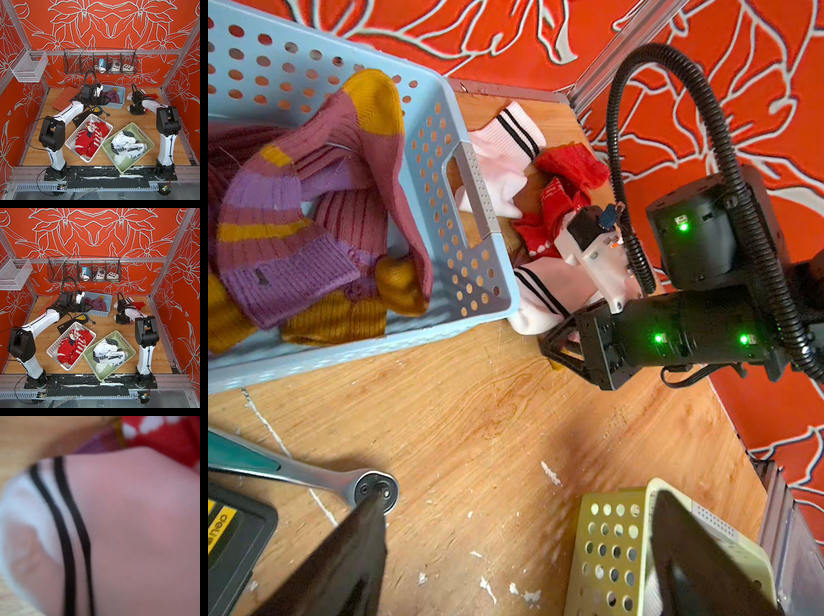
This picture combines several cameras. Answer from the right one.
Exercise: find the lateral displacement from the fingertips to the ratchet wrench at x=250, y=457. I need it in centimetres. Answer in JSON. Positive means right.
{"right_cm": -15.4}
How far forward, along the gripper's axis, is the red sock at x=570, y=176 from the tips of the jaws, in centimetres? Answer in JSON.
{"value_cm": 42.1}
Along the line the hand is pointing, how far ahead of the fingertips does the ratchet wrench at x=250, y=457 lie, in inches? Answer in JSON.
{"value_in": 3.3}
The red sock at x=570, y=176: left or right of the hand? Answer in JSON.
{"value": "right"}
